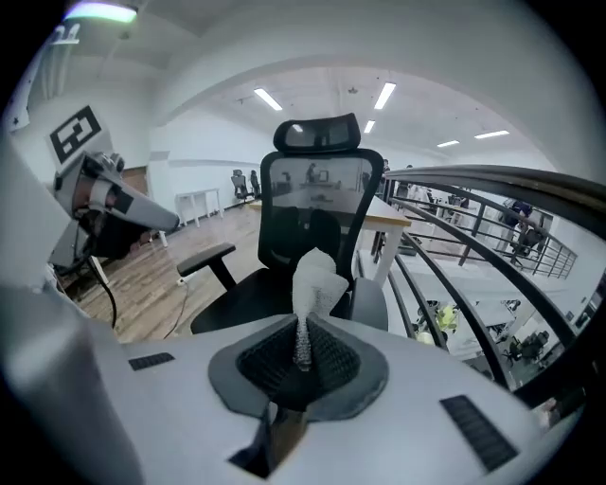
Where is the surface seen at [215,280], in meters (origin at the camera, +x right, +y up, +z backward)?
(-0.874, -0.362, -1.238)

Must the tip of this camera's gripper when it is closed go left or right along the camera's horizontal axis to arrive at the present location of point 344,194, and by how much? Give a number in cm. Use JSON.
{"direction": "right", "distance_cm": 14.8}

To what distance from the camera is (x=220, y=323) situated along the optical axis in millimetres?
399

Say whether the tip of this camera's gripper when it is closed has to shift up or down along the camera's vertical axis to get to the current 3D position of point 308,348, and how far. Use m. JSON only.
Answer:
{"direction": "down", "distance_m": 0.029}

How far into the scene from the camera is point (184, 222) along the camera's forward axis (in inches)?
103.67

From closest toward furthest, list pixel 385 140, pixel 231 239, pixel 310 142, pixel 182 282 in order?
1. pixel 310 142
2. pixel 182 282
3. pixel 231 239
4. pixel 385 140

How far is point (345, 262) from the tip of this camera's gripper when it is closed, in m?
0.44

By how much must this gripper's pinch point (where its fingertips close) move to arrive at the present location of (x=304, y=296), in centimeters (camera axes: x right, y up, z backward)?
(0.7, 0.9, -0.8)

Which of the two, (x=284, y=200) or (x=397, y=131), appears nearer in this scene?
(x=284, y=200)

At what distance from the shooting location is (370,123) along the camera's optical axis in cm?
351.0

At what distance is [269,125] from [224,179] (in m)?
2.77

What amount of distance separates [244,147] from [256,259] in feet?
13.63

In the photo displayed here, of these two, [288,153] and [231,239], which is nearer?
[288,153]

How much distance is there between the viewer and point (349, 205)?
1.588 ft

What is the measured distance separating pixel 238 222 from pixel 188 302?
224.3cm

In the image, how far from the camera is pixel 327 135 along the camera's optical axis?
464mm

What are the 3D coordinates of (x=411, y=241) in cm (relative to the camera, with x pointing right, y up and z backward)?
(60.7, 1.6, -70.4)

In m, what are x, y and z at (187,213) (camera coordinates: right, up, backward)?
(-2.682, 0.694, -2.698)

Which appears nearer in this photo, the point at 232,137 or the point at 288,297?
the point at 288,297

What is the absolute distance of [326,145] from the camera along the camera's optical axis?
47.5 cm

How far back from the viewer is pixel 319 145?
48.6 cm

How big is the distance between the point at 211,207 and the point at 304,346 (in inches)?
166.86

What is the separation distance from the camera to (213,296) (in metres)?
1.05

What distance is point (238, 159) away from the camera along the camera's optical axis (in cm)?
375.1

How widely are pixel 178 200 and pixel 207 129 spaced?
1.86 m

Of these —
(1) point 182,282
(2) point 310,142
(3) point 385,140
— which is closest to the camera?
(2) point 310,142

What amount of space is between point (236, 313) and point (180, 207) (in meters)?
3.35
